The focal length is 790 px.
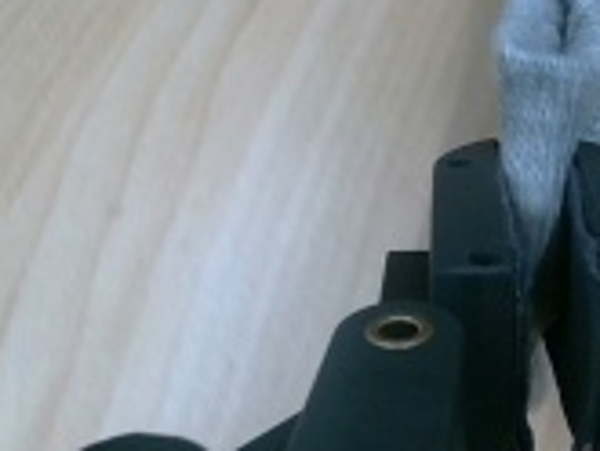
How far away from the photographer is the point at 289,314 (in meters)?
0.166

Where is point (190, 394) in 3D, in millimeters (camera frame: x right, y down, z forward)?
(-20, 33, 163)

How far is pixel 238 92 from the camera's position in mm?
201

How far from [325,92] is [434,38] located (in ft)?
0.100

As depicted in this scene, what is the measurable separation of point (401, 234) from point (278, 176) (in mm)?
33

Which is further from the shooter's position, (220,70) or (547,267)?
(220,70)

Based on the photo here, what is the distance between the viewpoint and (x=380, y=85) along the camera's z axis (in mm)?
192

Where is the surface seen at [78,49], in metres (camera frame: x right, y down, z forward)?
(-0.055, -0.046, 0.222)

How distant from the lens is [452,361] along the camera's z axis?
0.234 ft

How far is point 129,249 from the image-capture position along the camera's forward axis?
18.5 centimetres

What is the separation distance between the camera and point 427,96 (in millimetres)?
186

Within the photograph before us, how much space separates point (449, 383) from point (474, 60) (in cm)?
13.5

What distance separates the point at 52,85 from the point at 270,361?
0.100 meters

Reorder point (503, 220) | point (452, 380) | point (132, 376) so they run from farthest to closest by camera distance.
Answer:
1. point (132, 376)
2. point (503, 220)
3. point (452, 380)

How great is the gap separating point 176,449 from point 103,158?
0.141 meters

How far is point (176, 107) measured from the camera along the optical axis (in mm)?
204

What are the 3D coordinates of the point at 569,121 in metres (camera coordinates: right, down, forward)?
(0.035, -0.014, 0.100)

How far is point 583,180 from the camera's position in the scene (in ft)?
0.314

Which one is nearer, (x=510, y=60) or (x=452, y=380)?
(x=452, y=380)

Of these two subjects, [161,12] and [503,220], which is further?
[161,12]

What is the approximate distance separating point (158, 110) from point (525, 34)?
12.0 cm

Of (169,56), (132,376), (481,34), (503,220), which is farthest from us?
(169,56)

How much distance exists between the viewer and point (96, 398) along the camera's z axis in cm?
16.8
